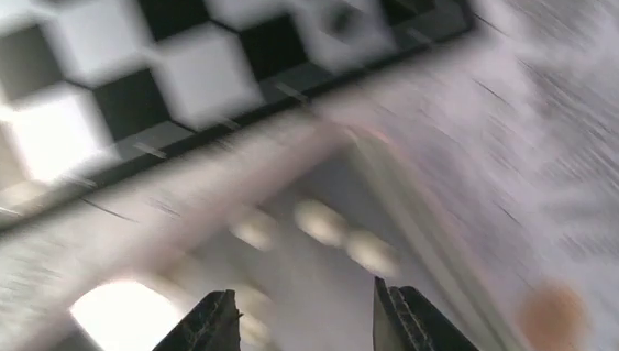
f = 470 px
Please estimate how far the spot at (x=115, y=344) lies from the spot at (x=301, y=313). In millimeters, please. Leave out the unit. 86
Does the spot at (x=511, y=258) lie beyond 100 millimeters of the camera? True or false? True
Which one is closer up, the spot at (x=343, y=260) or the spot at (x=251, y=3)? spot at (x=251, y=3)
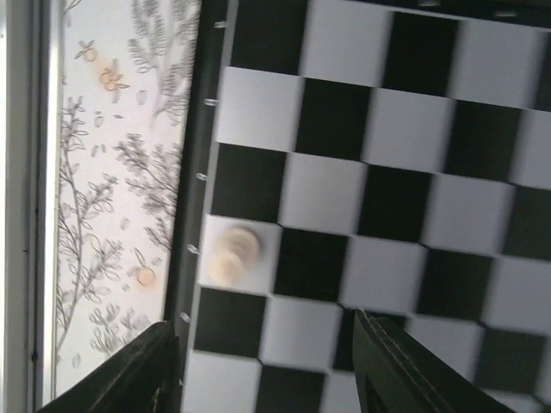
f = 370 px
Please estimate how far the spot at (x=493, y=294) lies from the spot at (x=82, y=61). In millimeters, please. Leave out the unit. 215
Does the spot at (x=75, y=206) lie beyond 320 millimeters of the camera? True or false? False
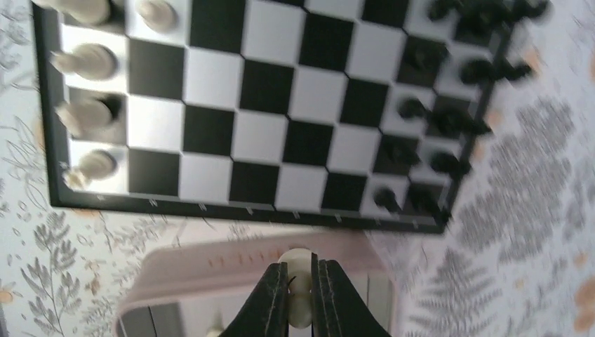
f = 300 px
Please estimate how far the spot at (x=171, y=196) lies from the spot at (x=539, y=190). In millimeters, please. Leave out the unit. 302
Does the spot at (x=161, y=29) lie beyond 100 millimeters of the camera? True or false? True
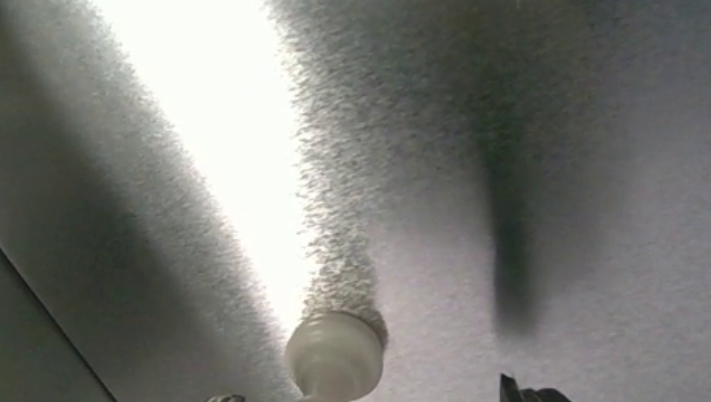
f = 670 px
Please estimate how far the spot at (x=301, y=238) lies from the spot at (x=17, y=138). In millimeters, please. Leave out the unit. 47
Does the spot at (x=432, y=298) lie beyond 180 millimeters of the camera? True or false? False
